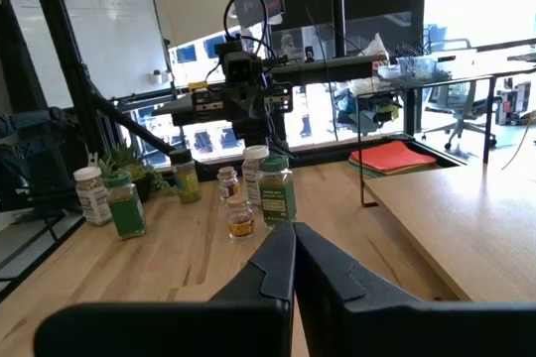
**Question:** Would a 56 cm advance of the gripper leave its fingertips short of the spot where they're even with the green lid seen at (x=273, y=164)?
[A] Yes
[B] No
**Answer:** B

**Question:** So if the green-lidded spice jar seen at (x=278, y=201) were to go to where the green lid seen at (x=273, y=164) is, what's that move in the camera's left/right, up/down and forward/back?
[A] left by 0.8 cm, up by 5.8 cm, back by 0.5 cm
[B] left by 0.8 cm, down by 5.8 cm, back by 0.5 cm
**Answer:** A

